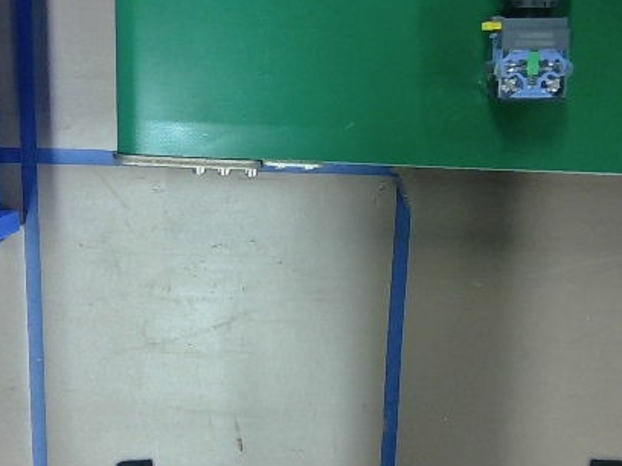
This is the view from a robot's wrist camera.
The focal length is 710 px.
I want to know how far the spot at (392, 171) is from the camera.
Approx. 45.0 cm.
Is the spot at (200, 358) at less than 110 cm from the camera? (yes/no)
Yes.
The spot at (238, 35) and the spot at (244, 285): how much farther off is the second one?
Approx. 9.9 cm.
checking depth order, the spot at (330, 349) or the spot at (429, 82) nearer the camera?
The spot at (429, 82).
